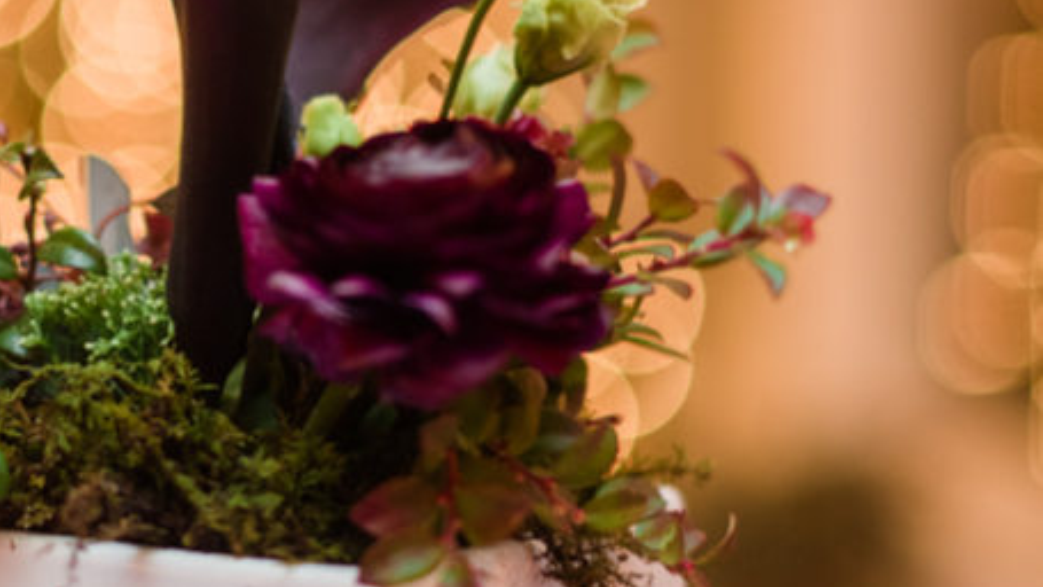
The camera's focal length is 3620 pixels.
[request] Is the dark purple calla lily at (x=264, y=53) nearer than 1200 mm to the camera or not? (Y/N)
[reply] Y.
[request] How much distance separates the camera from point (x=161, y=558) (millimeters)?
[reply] 726 mm.
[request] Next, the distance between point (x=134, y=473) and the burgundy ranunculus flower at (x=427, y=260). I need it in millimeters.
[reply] 102 mm.
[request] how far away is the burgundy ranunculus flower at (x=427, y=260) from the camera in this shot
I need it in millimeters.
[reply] 680 mm.
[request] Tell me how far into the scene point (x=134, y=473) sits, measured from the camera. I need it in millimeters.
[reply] 753 mm.
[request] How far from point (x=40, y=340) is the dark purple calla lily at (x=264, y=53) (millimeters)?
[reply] 87 mm.
